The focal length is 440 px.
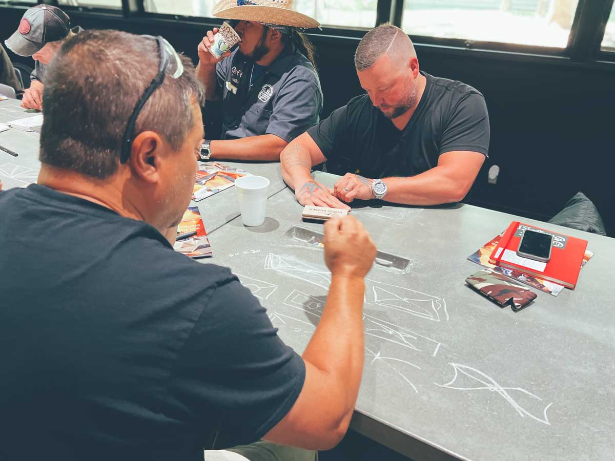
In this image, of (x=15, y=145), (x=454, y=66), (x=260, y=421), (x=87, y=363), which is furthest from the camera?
(x=454, y=66)

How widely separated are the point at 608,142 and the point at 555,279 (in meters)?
1.90

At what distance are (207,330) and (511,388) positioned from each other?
1.93ft

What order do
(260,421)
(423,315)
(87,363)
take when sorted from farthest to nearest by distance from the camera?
(423,315)
(260,421)
(87,363)

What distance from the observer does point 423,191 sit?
1.53m

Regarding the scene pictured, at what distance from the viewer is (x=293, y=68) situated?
7.20 feet

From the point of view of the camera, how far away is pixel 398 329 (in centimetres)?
95

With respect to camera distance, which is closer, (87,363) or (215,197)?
(87,363)

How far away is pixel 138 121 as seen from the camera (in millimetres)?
628

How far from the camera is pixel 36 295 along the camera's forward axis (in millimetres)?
524

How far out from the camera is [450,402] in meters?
0.78

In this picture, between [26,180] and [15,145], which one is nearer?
[26,180]

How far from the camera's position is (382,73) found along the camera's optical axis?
1.68 meters

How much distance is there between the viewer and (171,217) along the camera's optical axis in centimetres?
78

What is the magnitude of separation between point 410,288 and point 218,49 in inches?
65.2

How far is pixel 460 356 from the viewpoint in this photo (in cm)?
87

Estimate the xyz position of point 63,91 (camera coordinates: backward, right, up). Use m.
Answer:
(-0.61, -0.34, 0.19)

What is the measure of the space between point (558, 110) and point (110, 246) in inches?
110

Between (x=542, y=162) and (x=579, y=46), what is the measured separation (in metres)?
0.68

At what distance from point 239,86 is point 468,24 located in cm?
160

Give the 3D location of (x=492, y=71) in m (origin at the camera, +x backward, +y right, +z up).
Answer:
(-2.74, 1.16, 1.00)

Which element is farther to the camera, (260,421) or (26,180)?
(26,180)

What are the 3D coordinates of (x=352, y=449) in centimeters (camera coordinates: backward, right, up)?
(-151, 16, -76)
